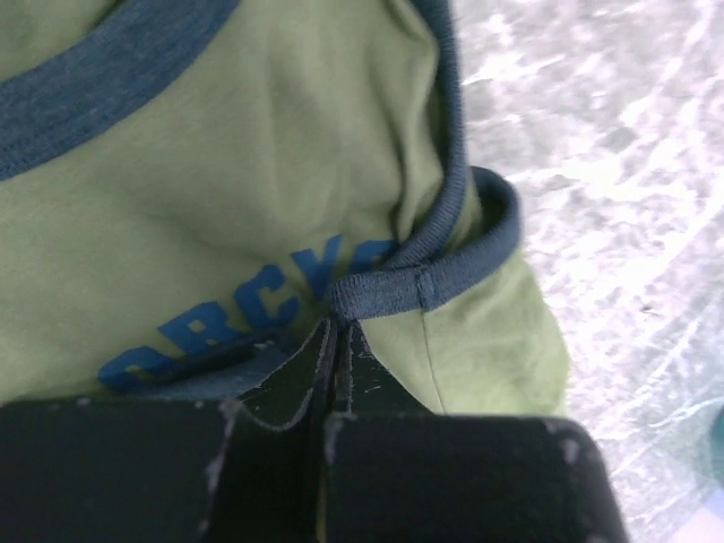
Looking through the camera, the spot at (273, 389) is about 3 inches away.
The spot at (381, 198) sits 6 inches from the camera.
The estimated depth of the spot at (680, 397) from the camera is 16 inches.
distance from the spot at (112, 367) to the spot at (273, 389) is roughly 3 inches
The spot at (83, 66) lies at roughly 4 inches from the camera.
